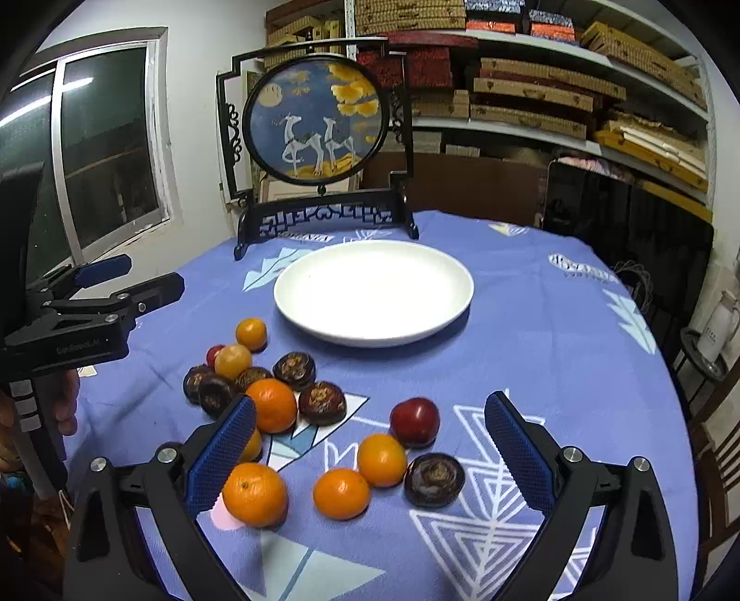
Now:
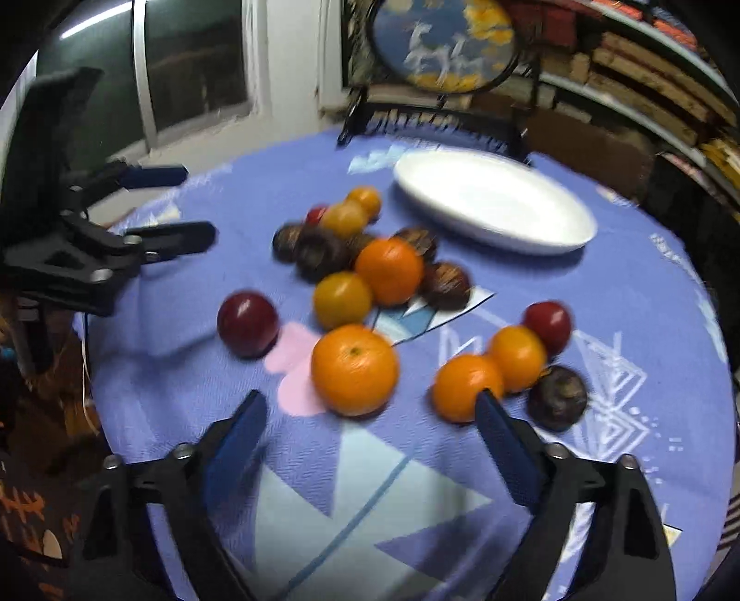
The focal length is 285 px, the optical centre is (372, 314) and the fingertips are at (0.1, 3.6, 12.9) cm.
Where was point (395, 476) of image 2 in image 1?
[305, 564]
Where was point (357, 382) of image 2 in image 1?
[251, 506]
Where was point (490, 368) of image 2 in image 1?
[353, 479]
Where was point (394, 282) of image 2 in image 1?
[273, 418]
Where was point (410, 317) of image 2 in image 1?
[298, 437]
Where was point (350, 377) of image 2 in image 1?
[246, 504]
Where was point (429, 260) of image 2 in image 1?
[308, 382]
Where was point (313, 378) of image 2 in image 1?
[226, 505]
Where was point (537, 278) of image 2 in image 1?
[417, 362]
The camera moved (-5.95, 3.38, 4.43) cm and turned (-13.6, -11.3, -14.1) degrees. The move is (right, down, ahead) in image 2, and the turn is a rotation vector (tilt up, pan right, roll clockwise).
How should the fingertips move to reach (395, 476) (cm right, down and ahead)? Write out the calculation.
Same point in image 1: (305, 564)
Lens distortion: too large to triangulate
Depth by eye: about 12.4 cm
Right of the camera: about 1.2 cm
Down from the camera: about 8.0 cm
Offset = (right, down, depth) - fingertips = (1.2, 8.0, 12.4) - (0.1, 3.6, 12.9) = (1.1, 4.4, -0.5) cm
Would the fingertips close on that exact spot? no
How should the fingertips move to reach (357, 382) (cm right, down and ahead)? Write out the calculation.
Same point in image 1: (251, 506)
Lens distortion: too large to triangulate
Depth by eye: about 12.7 cm
Right of the camera = (x - centre x) * depth / focal length = (357 - 372) * 12.7 / 285 = -0.7 cm
Down from the camera = (y - centre y) * depth / focal length = (382 - 314) * 12.7 / 285 = 3.0 cm
Offset = (right, down, depth) - fingertips = (-0.7, 3.0, 12.7) - (0.1, 3.6, 12.9) = (-0.8, -0.6, -0.2) cm
Would the fingertips close on that exact spot? yes
